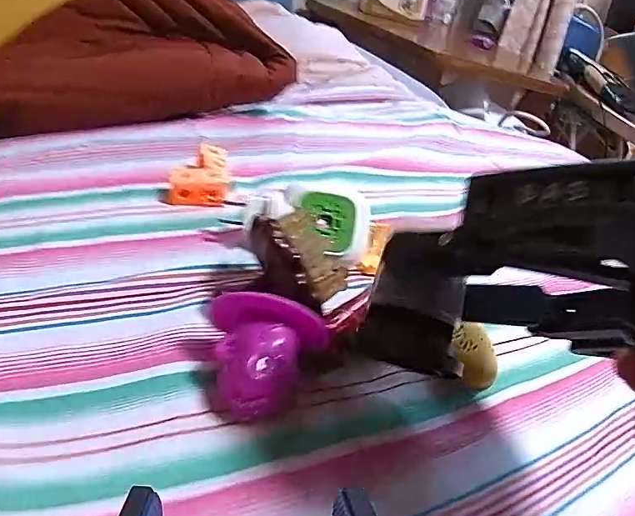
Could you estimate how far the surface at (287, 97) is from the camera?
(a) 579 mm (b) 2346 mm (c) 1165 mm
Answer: a
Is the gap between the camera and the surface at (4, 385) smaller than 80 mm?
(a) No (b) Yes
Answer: a
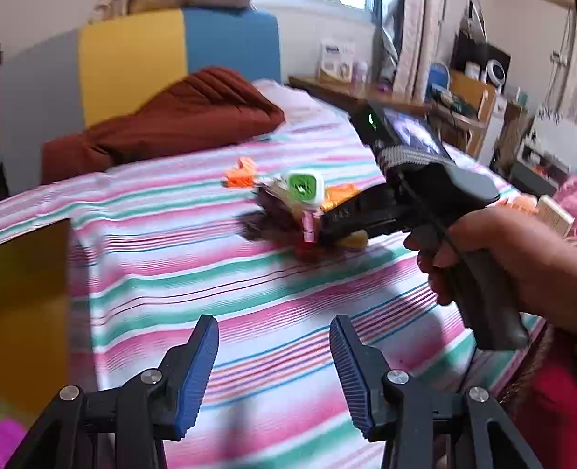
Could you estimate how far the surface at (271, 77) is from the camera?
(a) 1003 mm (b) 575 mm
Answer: a
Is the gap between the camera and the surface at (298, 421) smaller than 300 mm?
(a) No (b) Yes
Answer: b
